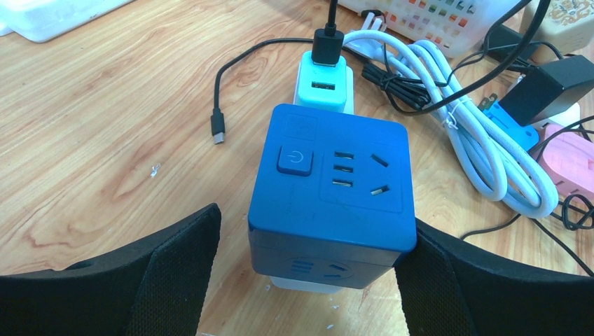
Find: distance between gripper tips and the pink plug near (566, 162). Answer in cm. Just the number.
25
